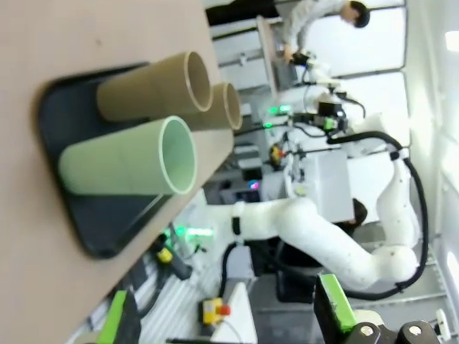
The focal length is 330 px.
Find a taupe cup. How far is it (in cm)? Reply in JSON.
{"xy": [161, 89], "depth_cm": 42.2}
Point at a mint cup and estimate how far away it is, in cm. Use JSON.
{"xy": [147, 158], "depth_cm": 33.0}
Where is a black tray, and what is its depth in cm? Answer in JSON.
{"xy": [107, 221], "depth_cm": 47.5}
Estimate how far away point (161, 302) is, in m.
0.849
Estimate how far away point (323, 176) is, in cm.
243.0
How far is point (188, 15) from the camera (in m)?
0.833
